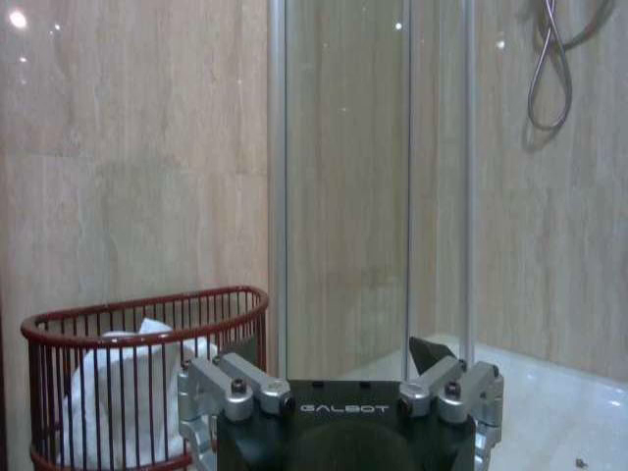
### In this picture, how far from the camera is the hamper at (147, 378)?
46.4 centimetres

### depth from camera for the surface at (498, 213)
121.4 centimetres

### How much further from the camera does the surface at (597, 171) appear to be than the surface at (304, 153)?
24.5 centimetres

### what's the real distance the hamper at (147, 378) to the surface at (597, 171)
129.9 centimetres

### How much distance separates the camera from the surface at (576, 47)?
105.5 centimetres

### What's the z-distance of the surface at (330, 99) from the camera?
71.0 centimetres

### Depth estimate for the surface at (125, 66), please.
61.8 centimetres

